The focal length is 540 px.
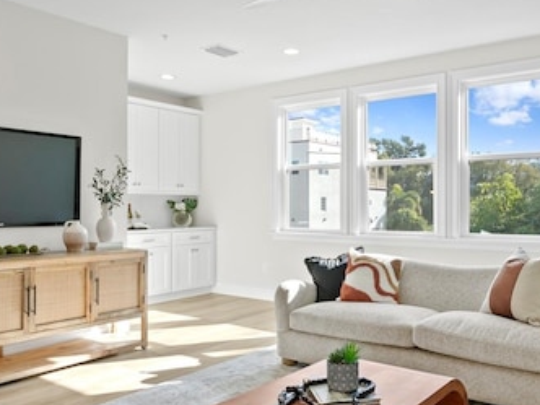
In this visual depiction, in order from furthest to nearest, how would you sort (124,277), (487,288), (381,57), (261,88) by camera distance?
(261,88) → (381,57) → (124,277) → (487,288)

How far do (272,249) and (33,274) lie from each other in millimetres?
3158

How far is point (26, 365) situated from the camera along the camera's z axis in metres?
3.80

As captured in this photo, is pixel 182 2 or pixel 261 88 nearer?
pixel 182 2

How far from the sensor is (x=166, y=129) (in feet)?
22.0

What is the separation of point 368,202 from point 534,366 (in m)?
3.12

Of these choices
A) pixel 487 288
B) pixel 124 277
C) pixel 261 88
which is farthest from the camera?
pixel 261 88

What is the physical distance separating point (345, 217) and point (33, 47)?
11.0ft

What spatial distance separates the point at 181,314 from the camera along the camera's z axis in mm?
5635

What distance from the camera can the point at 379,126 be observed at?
5.65 metres

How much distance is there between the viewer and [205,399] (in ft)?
10.7

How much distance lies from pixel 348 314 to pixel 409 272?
667mm

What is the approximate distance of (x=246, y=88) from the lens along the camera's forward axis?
6.68 metres

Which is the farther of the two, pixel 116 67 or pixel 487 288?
pixel 116 67

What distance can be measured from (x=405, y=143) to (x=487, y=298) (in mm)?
2443

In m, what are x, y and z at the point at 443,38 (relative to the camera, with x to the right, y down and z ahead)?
(1.53, -1.45, 4.59)

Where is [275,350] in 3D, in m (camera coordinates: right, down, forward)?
(0.06, 1.16, 4.25)

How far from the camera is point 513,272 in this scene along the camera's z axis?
319 centimetres

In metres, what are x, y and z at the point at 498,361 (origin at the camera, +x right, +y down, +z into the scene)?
(1.25, 0.87, 2.86)

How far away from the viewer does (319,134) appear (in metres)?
6.17

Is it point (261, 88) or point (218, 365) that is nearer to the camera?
point (218, 365)

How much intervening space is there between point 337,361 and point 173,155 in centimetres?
509

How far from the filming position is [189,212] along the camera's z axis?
23.4 feet
